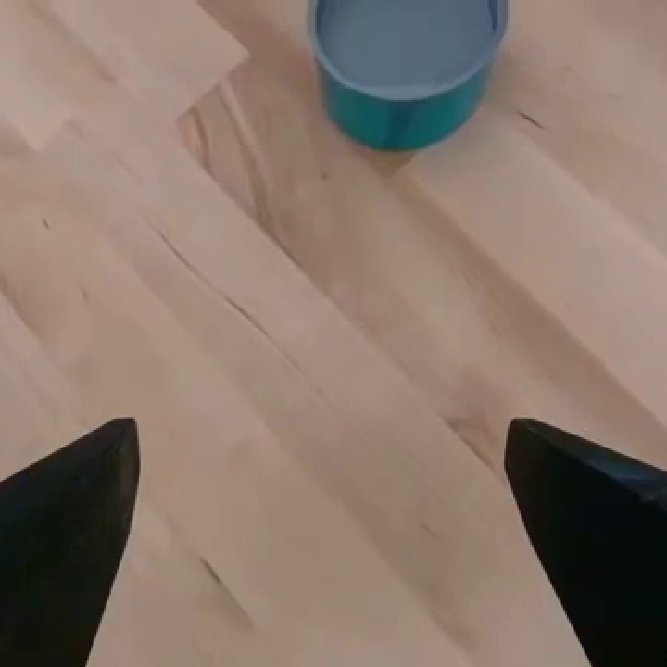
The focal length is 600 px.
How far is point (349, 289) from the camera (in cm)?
21.5
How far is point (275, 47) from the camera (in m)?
0.24
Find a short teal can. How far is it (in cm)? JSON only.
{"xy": [404, 52], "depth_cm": 20.1}
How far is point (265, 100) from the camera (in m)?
0.23
